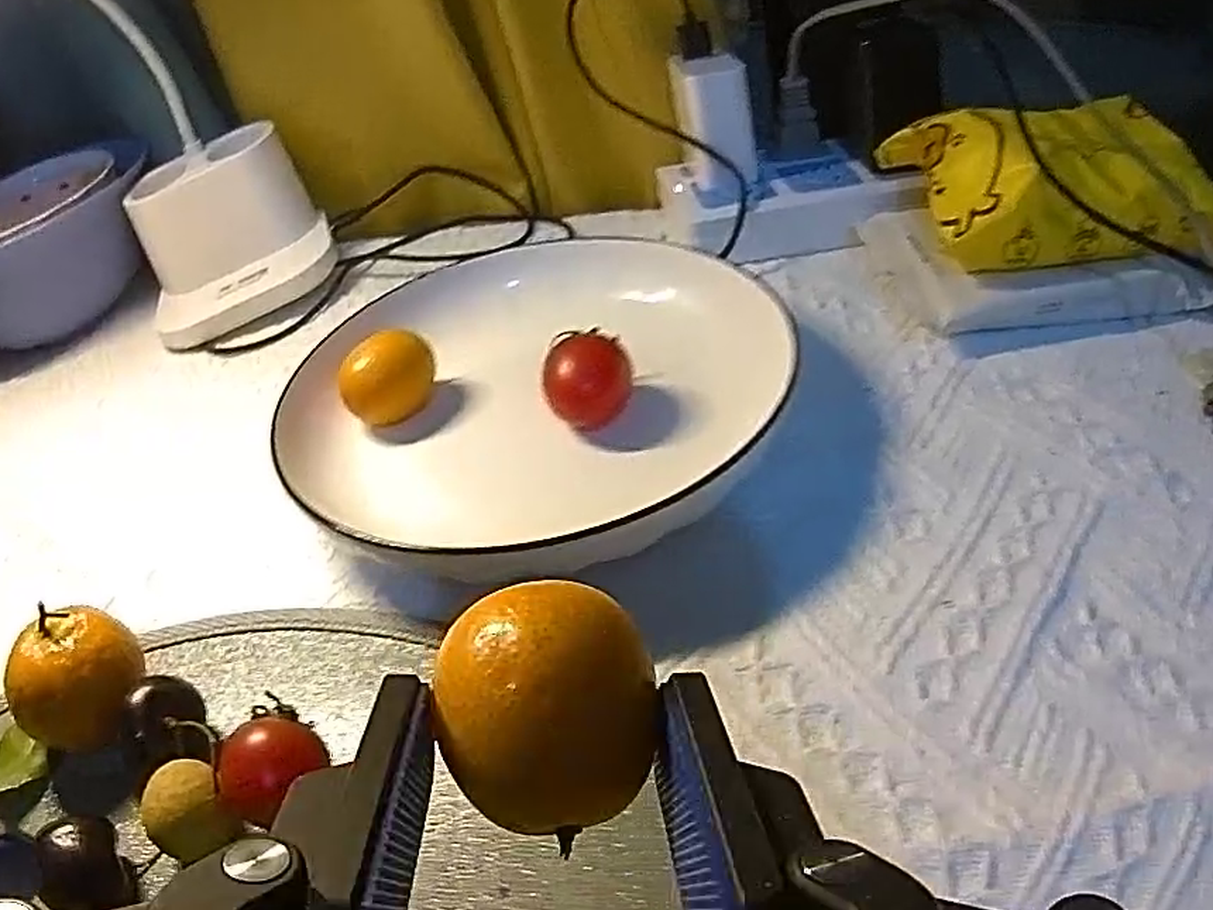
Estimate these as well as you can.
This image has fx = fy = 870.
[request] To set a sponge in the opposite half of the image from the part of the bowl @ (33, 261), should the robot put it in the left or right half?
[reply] Right
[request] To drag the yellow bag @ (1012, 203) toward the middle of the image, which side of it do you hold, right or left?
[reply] Left
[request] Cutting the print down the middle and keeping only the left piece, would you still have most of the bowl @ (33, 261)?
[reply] Yes
